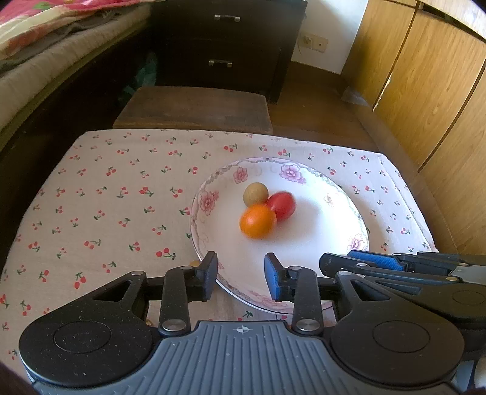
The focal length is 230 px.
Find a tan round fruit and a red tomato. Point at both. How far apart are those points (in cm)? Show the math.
Tan round fruit: at (256, 194), depth: about 24.0 cm
Red tomato: at (282, 206), depth: about 22.9 cm
Difference in the image plane: about 2.9 cm
Depth difference = 24.0 - 22.9 = 1.1 cm
Distance = sqrt(difference in the image plane^2 + depth difference^2) = sqrt(2.9^2 + 1.1^2) = 3.1 cm
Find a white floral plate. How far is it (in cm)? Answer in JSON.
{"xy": [340, 219], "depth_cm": 24.9}
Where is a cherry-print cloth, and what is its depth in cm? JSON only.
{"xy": [115, 194], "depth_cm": 24.1}
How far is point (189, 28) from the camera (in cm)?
63.5
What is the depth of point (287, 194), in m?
0.239
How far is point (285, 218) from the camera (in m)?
0.235
